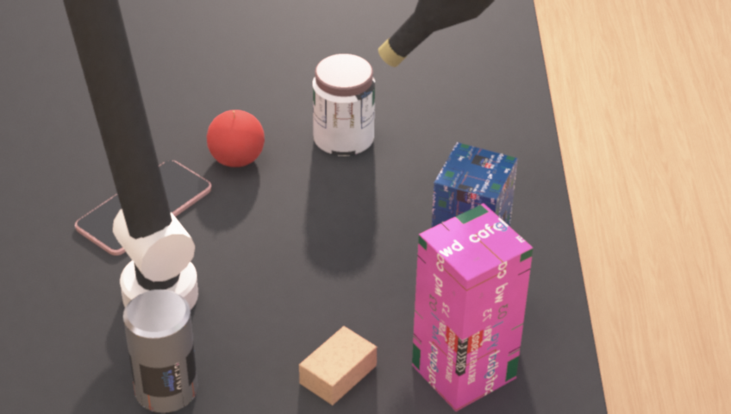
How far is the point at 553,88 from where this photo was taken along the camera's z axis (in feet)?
10.691

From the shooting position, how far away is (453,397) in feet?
4.775

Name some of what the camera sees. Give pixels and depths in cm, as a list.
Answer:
- can (161, 350): 139.1 cm
- box (338, 365): 146.9 cm

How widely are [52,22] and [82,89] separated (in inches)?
6.46

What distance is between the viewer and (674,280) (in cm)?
280.0

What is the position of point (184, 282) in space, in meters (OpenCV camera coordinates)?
(-0.200, 0.083, 1.550)

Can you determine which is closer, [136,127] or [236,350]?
[136,127]

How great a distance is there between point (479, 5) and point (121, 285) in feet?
1.636

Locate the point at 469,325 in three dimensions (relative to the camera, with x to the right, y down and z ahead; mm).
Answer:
(102, 116, 1383)

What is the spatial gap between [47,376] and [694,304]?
5.232 ft

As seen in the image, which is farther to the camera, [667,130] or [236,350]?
[667,130]

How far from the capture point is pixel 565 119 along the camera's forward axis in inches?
124.97

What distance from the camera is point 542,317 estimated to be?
1566 millimetres

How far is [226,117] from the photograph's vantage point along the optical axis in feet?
5.635

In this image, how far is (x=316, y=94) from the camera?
1.718m

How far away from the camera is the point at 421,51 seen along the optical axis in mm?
1933

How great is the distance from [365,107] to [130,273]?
1.191 ft

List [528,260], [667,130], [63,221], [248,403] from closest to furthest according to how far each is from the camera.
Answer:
[528,260] → [248,403] → [63,221] → [667,130]
